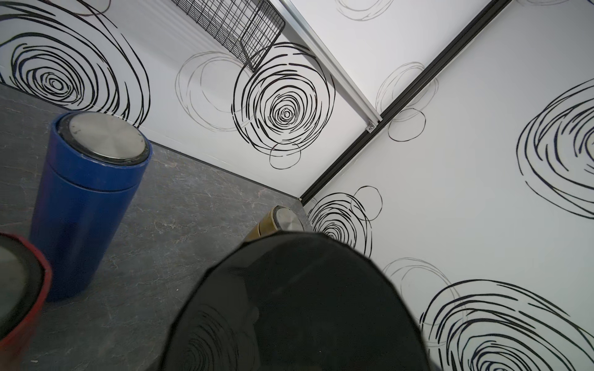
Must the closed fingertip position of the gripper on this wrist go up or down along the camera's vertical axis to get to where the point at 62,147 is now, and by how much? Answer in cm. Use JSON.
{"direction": "up", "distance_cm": 7.8}

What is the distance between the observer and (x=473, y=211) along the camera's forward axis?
0.526 metres

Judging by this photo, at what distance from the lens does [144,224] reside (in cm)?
37.4

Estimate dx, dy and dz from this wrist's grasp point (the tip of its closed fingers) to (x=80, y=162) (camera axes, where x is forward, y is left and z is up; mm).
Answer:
(58, 159, 68)

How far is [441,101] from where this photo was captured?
655 mm

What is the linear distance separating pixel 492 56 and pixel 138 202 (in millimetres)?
961

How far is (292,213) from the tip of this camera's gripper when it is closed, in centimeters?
20.6

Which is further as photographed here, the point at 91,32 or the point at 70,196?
the point at 91,32

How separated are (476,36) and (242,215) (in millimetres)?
866

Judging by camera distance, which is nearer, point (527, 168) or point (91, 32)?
point (91, 32)

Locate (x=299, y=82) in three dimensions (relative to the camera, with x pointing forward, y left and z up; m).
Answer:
(0.589, -0.014, 0.281)

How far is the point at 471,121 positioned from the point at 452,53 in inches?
9.13

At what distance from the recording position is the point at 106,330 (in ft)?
0.852

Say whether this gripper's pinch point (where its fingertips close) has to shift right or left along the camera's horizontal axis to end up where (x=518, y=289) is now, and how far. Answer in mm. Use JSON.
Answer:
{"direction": "right", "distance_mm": 473}

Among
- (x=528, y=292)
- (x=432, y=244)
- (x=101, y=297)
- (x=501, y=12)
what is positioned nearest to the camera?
(x=101, y=297)

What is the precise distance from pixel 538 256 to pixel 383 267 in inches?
12.90

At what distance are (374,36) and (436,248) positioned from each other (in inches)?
22.20

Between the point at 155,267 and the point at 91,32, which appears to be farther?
the point at 91,32

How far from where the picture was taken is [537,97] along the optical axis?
0.504 m

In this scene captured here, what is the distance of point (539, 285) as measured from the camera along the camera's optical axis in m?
0.421

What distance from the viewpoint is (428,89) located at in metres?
0.693

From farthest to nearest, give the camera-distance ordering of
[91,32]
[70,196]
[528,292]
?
[528,292]
[91,32]
[70,196]

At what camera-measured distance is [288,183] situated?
0.842m

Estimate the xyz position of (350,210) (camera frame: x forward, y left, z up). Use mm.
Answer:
(773, -207, -78)

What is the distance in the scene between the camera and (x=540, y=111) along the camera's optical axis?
0.493m

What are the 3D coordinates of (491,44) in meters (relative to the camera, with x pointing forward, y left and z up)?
(0.602, -0.569, 0.389)

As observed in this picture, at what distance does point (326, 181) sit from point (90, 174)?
2.520 ft
